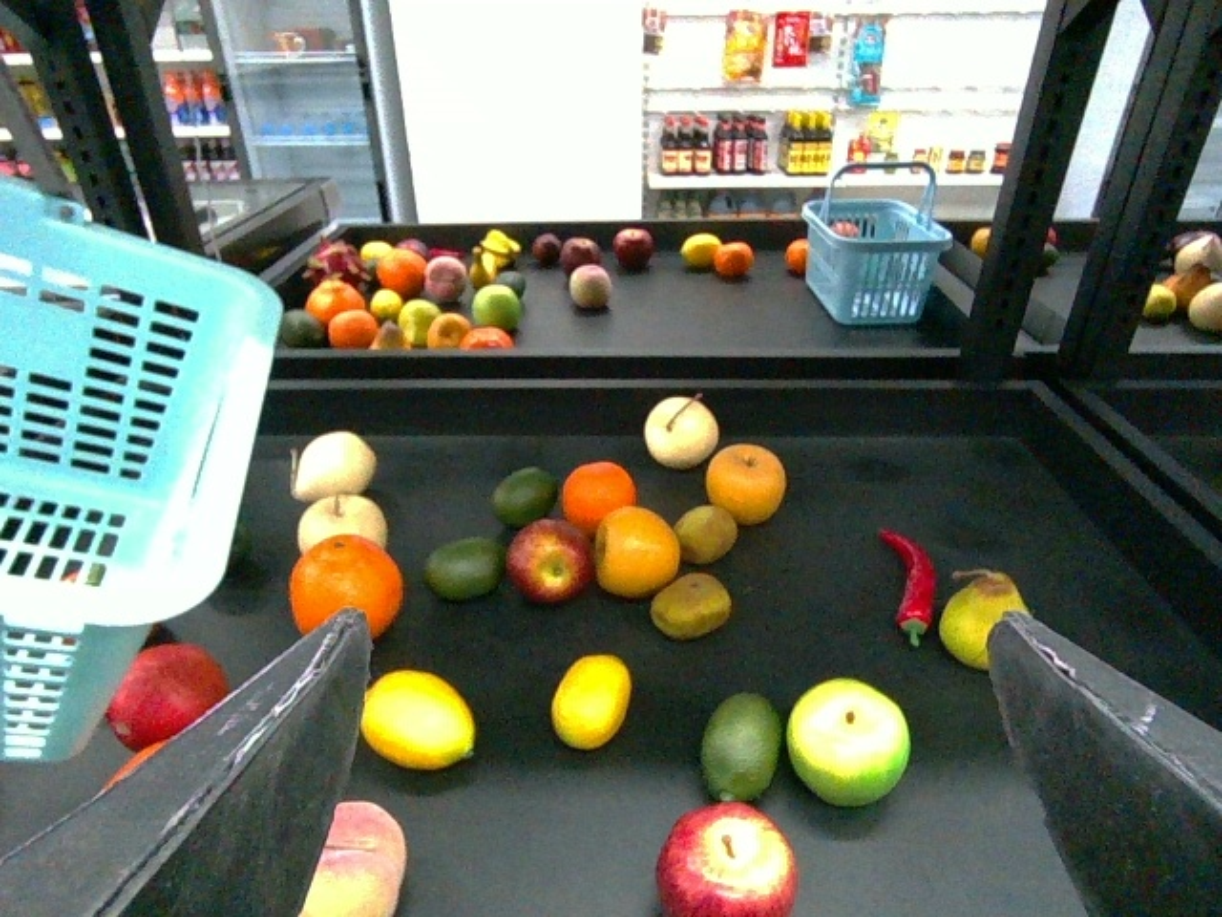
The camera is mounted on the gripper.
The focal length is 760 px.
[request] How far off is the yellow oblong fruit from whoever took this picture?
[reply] Approx. 567 mm.
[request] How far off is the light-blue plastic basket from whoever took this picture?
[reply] Approx. 536 mm.
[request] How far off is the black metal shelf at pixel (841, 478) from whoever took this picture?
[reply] Approx. 897 mm.
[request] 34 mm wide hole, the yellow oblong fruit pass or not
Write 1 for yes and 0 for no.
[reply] 0
